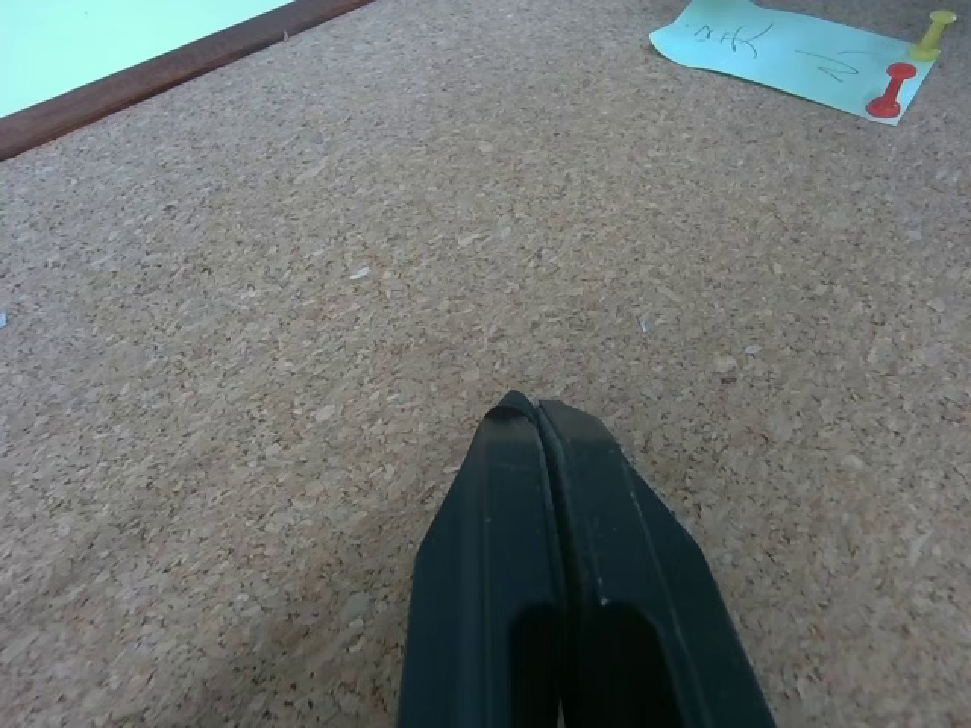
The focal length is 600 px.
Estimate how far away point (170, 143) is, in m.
0.17
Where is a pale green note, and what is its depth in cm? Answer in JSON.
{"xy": [824, 61], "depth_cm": 18.0}
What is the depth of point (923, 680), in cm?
8.2
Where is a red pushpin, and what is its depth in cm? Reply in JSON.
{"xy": [885, 106], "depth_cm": 16.4}
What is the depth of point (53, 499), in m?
0.10
